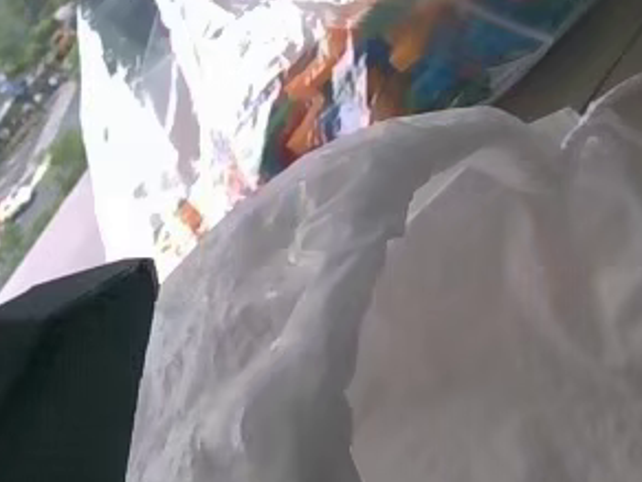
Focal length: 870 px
Tell me if point <106, 436> is nearer to the camera than 20 cm. Answer yes or no. Answer: yes
Which is farther away in this picture, point <18, 337> or point <381, 214>? Answer: Point <381, 214> is farther.
Point <337, 205> — depth? Answer: 12.0 cm or so.
What's the spatial distance between point <337, 205> and point <454, 148>? Answer: I get 2.1 cm.
Along the viewing direction, how far away is point <454, 148>? Answer: Somewhere near 12.8 cm.
Looking at this photo, what's the depth of point <339, 265>? Answer: I'd estimate 11.0 cm.
How far from the camera would you say point <350, 86> is? Answer: Close to 26.8 cm.
